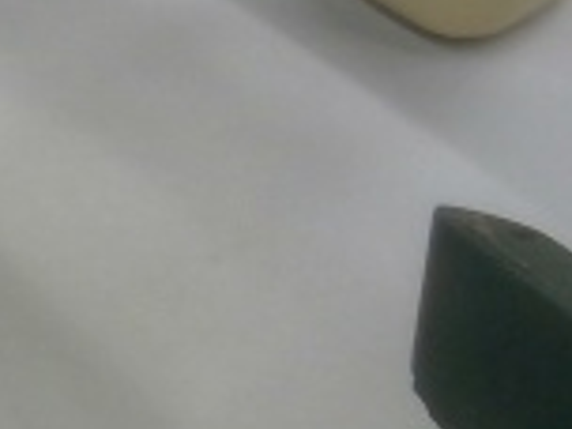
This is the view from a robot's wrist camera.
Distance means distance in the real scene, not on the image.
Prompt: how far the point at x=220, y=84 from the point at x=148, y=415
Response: 0.112 m

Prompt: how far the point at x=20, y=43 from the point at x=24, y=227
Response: 0.075 m

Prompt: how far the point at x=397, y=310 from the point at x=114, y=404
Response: 0.075 m

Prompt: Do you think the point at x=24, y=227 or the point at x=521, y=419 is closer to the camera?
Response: The point at x=521, y=419

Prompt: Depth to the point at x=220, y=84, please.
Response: 0.256 m

